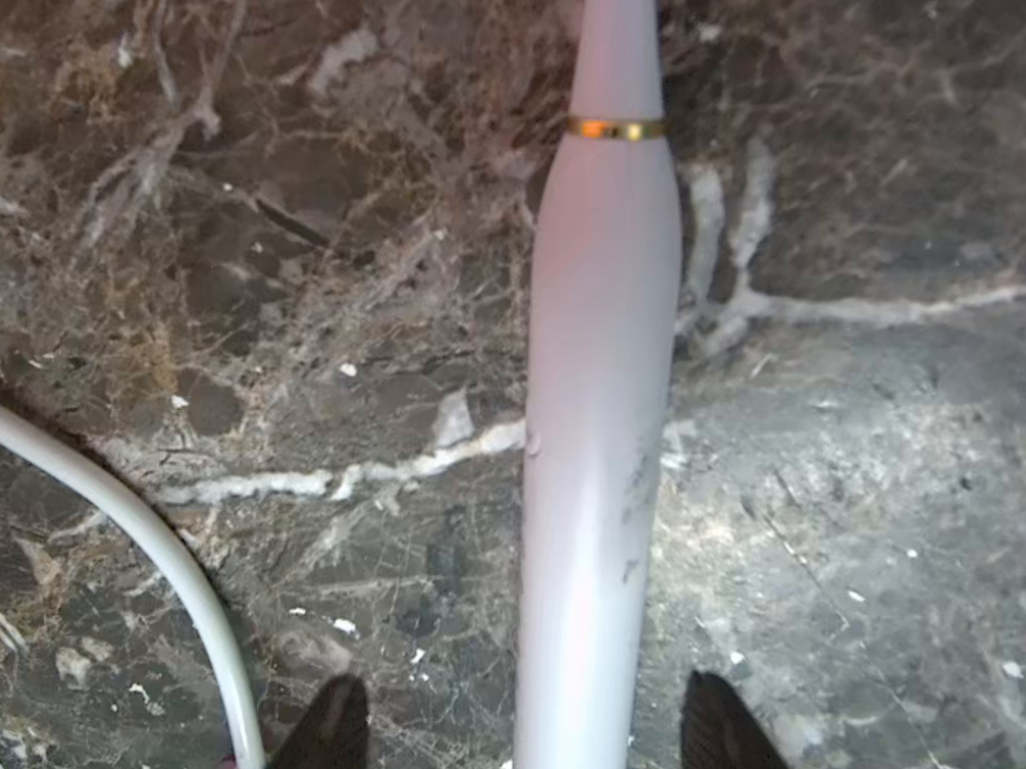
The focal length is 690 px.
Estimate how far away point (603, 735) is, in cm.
13.0
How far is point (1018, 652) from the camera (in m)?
0.128
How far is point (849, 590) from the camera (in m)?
0.132
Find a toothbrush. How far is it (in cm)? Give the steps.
Position in the image: (611, 214)
Endpoints: (533, 264), (679, 272)
Size in pixels = √((679 - 533)² + (272 - 264)²) = 146 px
True size ≈ 2.3 cm
Depth = focal length · true size / size in pixels = 690 · 2.3 / 146 = 10.9 cm
